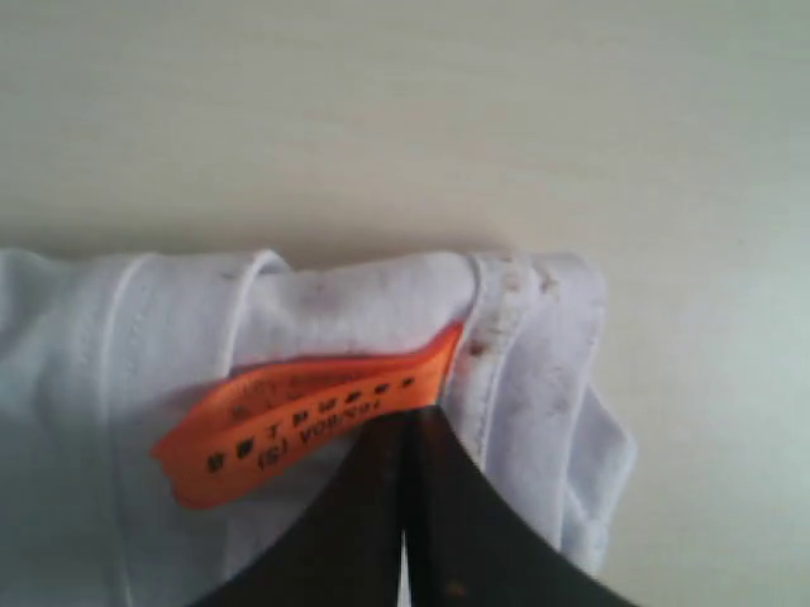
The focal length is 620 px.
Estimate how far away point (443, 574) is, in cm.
6.6
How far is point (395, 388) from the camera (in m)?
0.103
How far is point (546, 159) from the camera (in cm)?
13.4
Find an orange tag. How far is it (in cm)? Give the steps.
Location: (298, 425)
Edge pixels: (163, 471), (463, 326)
Apparent span = √((463 − 163)² + (471 − 326)²) = 333 px
Real span ≈ 5.3 cm
Depth = focal length × real span / apparent span = 620 × 5.3 / 333 = 9.9 cm
